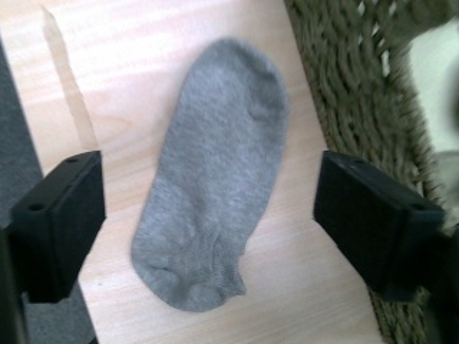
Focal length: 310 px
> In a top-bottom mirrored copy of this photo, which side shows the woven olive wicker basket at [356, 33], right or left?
right
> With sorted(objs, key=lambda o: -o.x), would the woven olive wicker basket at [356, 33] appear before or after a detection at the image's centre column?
before
